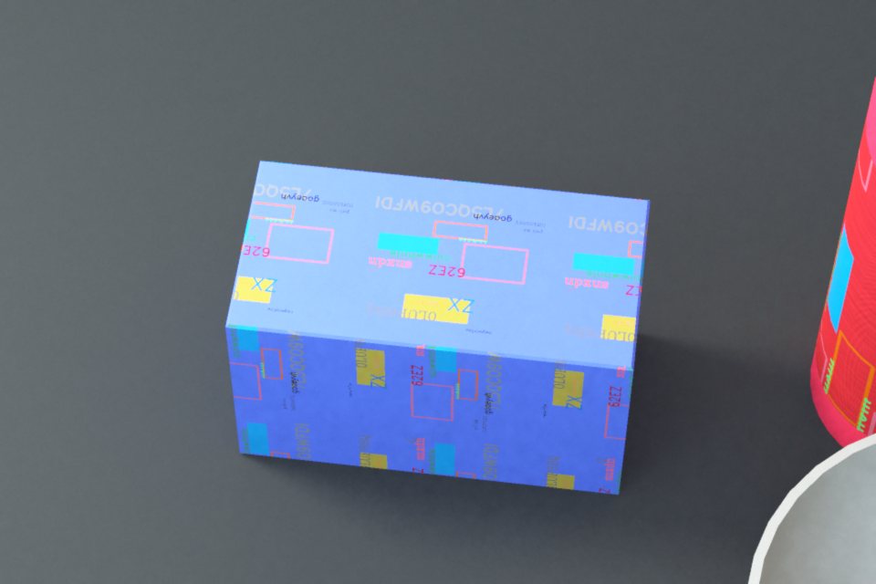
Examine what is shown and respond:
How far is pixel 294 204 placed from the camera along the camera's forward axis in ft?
2.583

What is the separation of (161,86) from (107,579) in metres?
0.196

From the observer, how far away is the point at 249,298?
767mm

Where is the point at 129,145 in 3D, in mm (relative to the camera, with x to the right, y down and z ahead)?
(-107, -51, 893)

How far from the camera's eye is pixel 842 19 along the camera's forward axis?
927 mm

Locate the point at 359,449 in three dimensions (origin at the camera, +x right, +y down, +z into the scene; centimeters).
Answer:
(-2.4, 4.9, 81.0)

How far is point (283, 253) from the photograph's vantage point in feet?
2.549

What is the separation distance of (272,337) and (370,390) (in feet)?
0.121

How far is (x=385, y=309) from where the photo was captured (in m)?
0.765

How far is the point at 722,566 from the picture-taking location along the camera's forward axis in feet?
2.622

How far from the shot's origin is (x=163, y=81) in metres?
0.909

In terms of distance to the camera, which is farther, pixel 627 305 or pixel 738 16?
pixel 738 16

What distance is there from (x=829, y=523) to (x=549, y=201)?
12.9 cm

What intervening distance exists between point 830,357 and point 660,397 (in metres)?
0.061

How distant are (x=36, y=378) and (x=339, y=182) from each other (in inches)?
4.96

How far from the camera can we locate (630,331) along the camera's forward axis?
2.497ft

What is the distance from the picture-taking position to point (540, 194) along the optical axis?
790mm

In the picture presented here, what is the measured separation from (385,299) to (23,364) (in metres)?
0.142

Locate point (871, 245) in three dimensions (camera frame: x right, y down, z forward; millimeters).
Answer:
(125, -13, 744)

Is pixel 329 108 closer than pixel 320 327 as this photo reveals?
No
